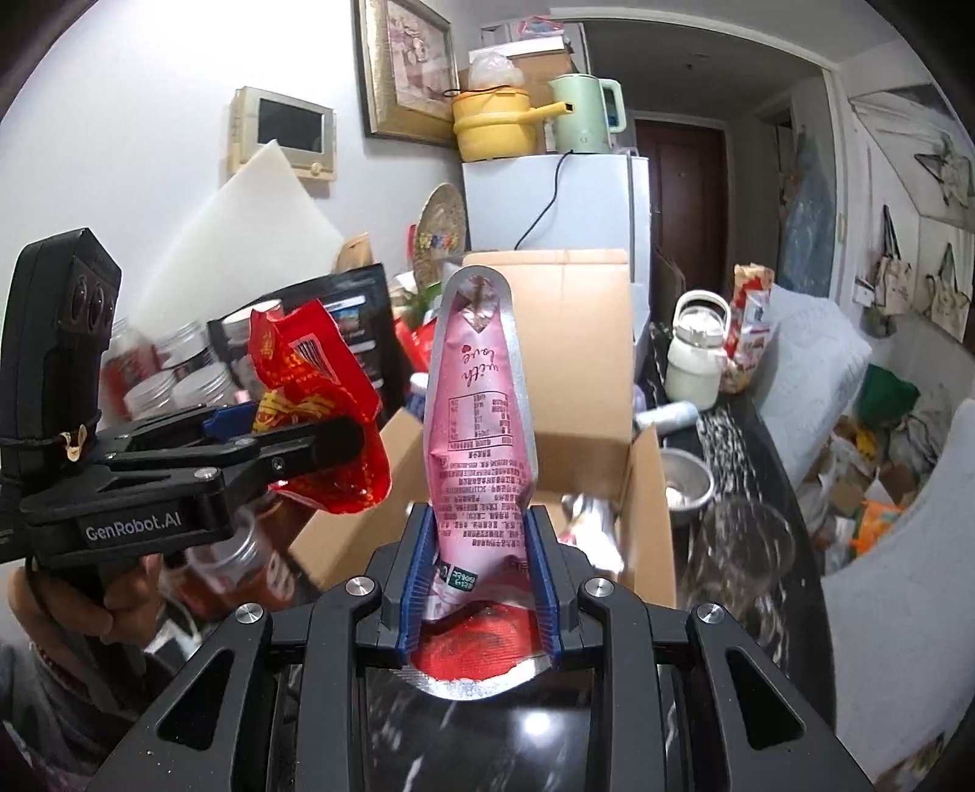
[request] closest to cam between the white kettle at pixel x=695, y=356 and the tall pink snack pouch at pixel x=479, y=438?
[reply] tall pink snack pouch
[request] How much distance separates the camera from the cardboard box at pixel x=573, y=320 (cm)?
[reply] 42.4
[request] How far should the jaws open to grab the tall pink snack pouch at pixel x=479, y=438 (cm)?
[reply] 3.6
